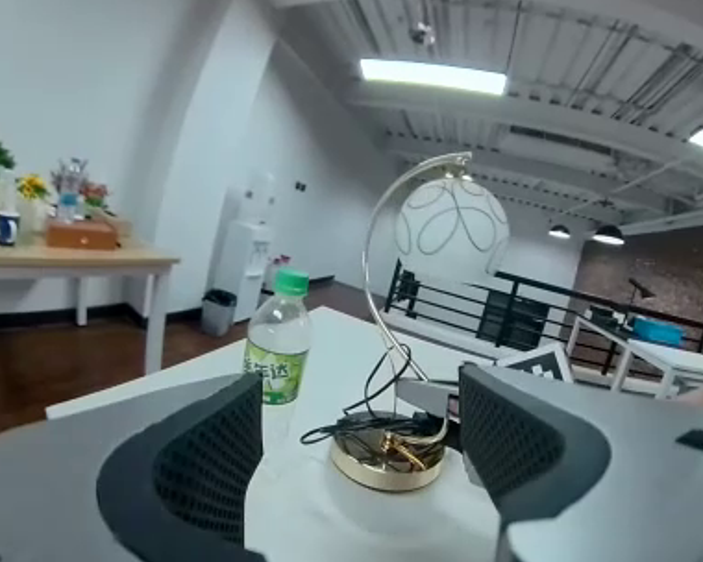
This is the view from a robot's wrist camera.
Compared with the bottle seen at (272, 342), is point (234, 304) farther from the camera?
Yep
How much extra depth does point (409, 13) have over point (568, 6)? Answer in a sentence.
The distance from the camera to point (409, 13) minus the distance to point (568, 6) comes out to 2.9 feet.
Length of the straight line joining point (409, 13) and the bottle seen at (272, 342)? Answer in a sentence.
In the real scene, point (409, 13) and the bottle seen at (272, 342) are separated by 9.6 feet, point to point.
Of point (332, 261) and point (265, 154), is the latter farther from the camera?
Nope
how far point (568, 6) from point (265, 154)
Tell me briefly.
Straight-line distance, point (568, 6) to point (265, 154): 9.5 feet.
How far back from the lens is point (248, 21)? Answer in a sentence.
The estimated depth of point (248, 21) from the camera is 4.9 feet.
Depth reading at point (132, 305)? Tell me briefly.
Along the camera's viewing axis, point (132, 305) is 6.0 feet out.
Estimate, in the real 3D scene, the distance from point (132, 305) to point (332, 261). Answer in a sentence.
The vector from point (132, 305) to point (332, 261) has a length of 11.9 feet.
